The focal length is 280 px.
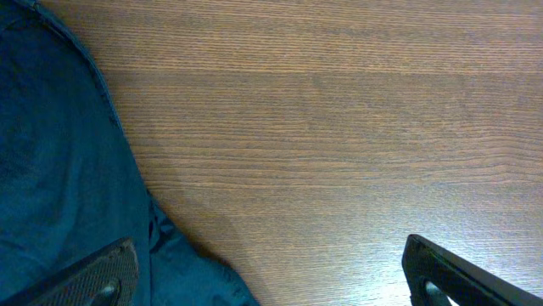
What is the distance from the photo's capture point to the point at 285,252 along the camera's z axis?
0.246 meters

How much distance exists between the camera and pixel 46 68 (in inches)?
8.20

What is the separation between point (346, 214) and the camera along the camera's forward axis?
0.252 meters

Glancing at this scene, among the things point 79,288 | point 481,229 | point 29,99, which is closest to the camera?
point 79,288

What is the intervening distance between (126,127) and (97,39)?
0.083 metres

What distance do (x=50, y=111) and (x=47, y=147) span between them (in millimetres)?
27

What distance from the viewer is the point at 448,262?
0.073m

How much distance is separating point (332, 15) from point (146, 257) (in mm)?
265

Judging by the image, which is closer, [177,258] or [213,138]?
[177,258]

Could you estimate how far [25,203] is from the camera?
0.682 ft

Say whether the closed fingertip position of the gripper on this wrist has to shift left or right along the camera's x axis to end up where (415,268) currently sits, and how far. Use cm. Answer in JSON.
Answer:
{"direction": "right", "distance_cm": 4.7}

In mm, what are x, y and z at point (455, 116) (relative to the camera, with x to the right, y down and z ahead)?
(178, -36, 266)

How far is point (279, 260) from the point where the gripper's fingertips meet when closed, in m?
0.162

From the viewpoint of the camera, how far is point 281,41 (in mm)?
255

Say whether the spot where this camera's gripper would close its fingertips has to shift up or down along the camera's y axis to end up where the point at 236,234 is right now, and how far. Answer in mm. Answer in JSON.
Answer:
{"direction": "down", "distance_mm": 37}

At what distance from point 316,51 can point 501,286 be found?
233 millimetres

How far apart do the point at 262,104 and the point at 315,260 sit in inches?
5.83

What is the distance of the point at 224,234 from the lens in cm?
24.2

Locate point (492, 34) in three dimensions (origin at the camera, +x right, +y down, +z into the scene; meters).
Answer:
(0.221, -0.119, 0.273)

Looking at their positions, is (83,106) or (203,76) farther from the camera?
(203,76)

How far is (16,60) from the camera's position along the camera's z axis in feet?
0.672

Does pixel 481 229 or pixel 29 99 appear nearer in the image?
pixel 29 99

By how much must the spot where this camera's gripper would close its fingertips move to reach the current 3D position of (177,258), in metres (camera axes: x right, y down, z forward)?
(-0.072, 0.047, 0.116)

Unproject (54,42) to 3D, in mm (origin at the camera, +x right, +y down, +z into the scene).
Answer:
(-167, -85, 210)

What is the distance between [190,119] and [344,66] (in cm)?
15.0

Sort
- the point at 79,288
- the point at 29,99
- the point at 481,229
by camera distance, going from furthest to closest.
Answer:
the point at 481,229
the point at 29,99
the point at 79,288

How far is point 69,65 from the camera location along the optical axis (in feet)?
0.696
